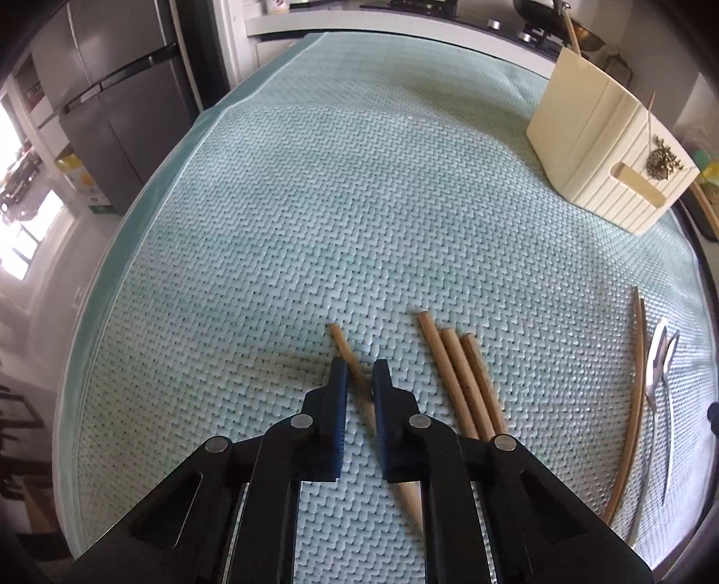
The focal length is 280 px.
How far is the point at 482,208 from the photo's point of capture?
17.5cm

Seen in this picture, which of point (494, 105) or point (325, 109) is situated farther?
point (494, 105)

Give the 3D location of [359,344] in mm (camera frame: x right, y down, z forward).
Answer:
(1, 23, 134)

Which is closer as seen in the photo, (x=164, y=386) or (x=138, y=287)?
(x=164, y=386)

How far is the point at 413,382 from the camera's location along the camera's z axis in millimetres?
127

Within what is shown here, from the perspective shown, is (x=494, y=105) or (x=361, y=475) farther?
(x=494, y=105)

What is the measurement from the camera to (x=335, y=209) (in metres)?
0.168

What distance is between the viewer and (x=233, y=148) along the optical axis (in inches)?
7.62

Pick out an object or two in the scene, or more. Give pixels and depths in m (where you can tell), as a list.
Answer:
- teal woven mat (314,202): 0.170 m
- fridge (117,99)
- single wooden chopstick (348,354): 0.131 m

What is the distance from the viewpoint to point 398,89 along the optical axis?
0.826ft

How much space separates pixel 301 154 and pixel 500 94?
0.328 meters

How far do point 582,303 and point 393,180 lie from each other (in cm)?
16.2

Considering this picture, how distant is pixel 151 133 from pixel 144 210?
803 mm

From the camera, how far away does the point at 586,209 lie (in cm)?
18.6

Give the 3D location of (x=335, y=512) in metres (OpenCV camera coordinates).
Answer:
(-0.010, 0.099, 0.099)

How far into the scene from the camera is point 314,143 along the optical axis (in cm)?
19.6

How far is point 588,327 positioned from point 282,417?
19.7 cm

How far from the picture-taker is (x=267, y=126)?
20.3 cm
